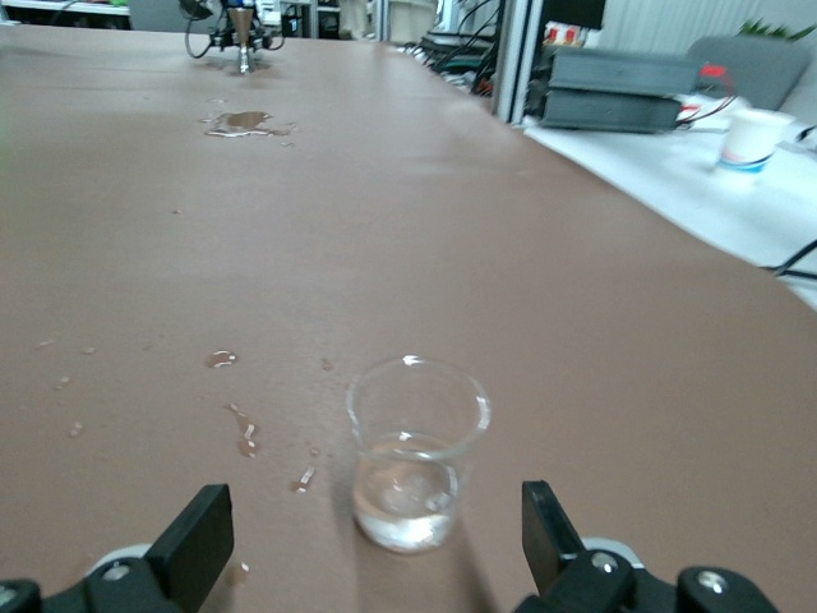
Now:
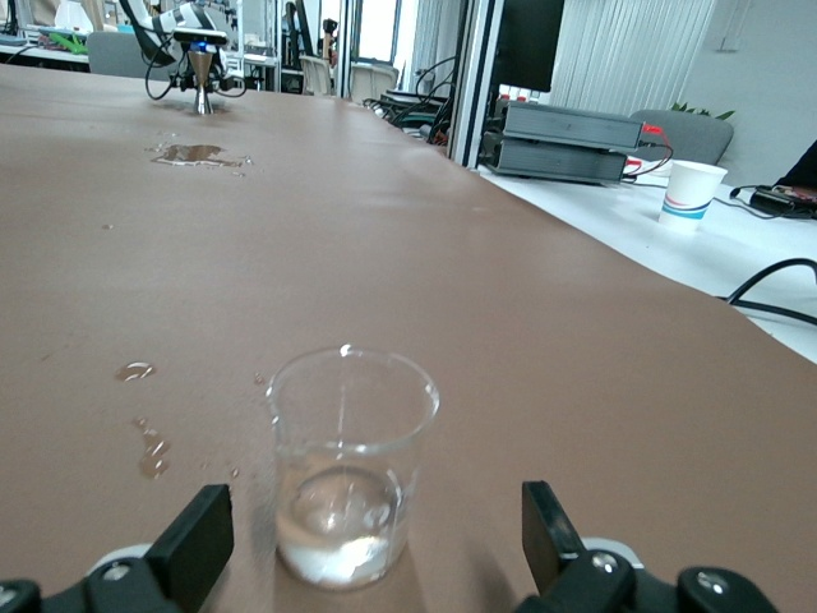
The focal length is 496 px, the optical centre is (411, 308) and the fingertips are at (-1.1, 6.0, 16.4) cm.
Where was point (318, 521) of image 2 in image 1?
[388, 501]
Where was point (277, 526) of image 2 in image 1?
[354, 501]
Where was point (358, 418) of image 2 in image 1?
[421, 419]
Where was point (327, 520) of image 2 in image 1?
[396, 500]
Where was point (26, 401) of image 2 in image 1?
[139, 389]
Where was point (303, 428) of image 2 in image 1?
[375, 429]
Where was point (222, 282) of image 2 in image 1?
[285, 267]
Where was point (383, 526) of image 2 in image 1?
[443, 509]
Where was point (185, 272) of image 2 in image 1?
[251, 257]
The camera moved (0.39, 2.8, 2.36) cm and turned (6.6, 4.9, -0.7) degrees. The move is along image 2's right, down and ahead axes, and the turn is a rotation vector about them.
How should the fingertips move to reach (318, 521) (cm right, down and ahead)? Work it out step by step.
Match in image 1: (388, 501)
Lens distortion: small
Without the rotation = (388, 501) rotated by (-6.6, -4.9, 0.7) degrees = (340, 572)
Disparity in y = 572 - 521 = 51 px
Pixels from centre = 572 - 308 = 264 px
Depth = (focal length * move down - pixels from centre * move ahead) / disparity = (496 * 2.8 - 264 * 2.36) / 51 = (1388.8 - 623.04) / 51 = 765.76 / 51 = 15.0 cm
Right of the camera = (x - centre x) * depth / focal length = (318 - 411) * 15.0 / 496 = -2.8 cm
Down from the camera = (y - centre y) * depth / focal length = (521 - 308) * 15.0 / 496 = 6.4 cm
Offset = (right, down, depth) - fingertips = (-2.8, 6.4, 15.0) - (-1.1, 6.0, 16.4) = (-1.7, 0.4, -1.4) cm
Between the fingers? yes
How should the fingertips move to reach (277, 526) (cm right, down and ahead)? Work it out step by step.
Match in image 1: (354, 501)
Lens distortion: small
Without the rotation = (354, 501) rotated by (-6.6, -4.9, 0.7) degrees = (303, 573)
Disparity in y = 573 - 526 = 47 px
Pixels from centre = 573 - 308 = 265 px
Depth = (focal length * move down - pixels from centre * move ahead) / disparity = (496 * 2.8 - 265 * 2.36) / 47 = (1388.8 - 625.4) / 47 = 763.4 / 47 = 16.2 cm
Right of the camera = (x - centre x) * depth / focal length = (277 - 411) * 16.2 / 496 = -4.4 cm
Down from the camera = (y - centre y) * depth / focal length = (526 - 308) * 16.2 / 496 = 7.1 cm
Offset = (right, down, depth) - fingertips = (-4.4, 7.1, 16.2) - (-1.1, 6.0, 16.4) = (-3.3, 1.1, -0.2) cm
Between the fingers? maybe
